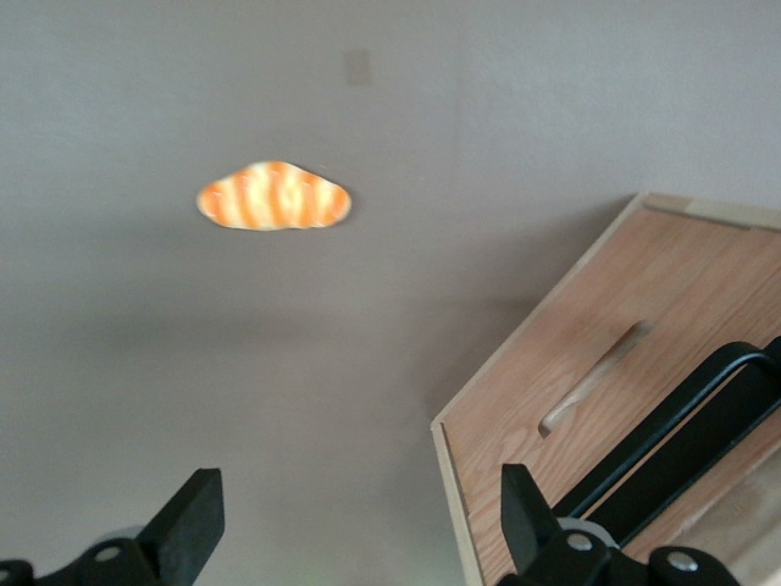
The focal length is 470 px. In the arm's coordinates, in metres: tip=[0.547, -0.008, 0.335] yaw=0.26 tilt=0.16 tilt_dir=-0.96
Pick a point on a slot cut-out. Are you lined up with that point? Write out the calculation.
Slot cut-out: pixel (598, 379)
Where the gripper would land: (360, 252)
Offset right in the image ~ 0.176 m
Offset up in the image ~ -0.069 m
Image right, in the arm's axes = (cos(yaw), sin(yaw)) = (cos(0.26), sin(0.26)) = (0.966, 0.257)
Image up, in the arm's axes = (-sin(yaw), cos(yaw)) = (-0.257, 0.966)
Move = offset right * image right + offset up * image up = 0.176 * (0.966, 0.257) + (-0.069) * (-0.257, 0.966) = (0.188, -0.021) m
Target = tip + move = (0.547, -0.008) + (0.188, -0.021) = (0.735, -0.029) m
Distance to move = sqrt(0.188**2 + (-0.021)**2) = 0.189 m
Lined up (within 0.02 m)? 0.189 >= 0.02, so no
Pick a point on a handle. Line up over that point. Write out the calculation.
Handle: pixel (683, 427)
Where the gripper would land: (360, 252)
Offset right in the image ~ 0.181 m
Offset up in the image ~ -0.053 m
Image right, in the arm's axes = (cos(yaw), sin(yaw)) = (cos(0.26), sin(0.26)) = (0.966, 0.257)
Image up, in the arm's axes = (-sin(yaw), cos(yaw)) = (-0.257, 0.966)
Move = offset right * image right + offset up * image up = 0.181 * (0.966, 0.257) + (-0.053) * (-0.257, 0.966) = (0.188, -0.005) m
Target = tip + move = (0.547, -0.008) + (0.188, -0.005) = (0.735, -0.013) m
Distance to move = sqrt(0.188**2 + (-0.005)**2) = 0.188 m
Lined up before the move (within 0.02 m)? 0.188 >= 0.02, so no
